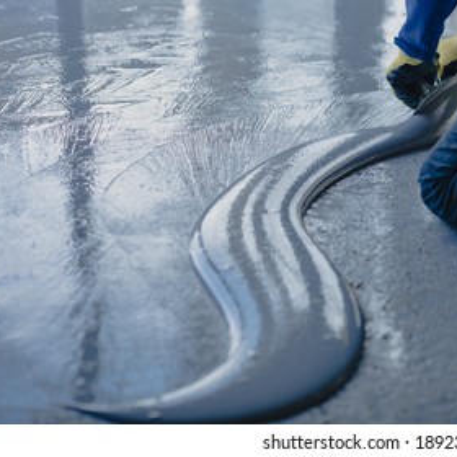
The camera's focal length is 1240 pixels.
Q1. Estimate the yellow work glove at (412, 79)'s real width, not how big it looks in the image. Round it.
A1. It's about 0.1 metres across.

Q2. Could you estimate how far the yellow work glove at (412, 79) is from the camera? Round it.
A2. That's 2.6 metres.

